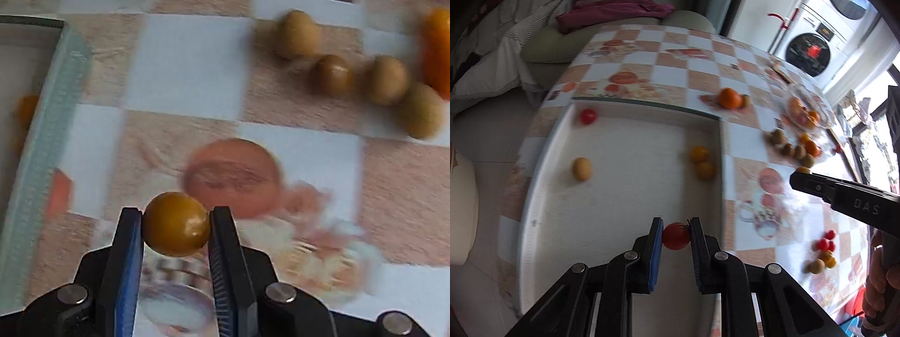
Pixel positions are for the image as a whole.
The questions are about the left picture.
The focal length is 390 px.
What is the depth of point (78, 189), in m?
0.212
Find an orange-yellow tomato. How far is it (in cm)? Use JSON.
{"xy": [176, 224], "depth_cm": 11.0}
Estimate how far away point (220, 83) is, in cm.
21.0
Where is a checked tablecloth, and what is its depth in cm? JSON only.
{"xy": [309, 147], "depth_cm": 18.8}
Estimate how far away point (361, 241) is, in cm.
16.8
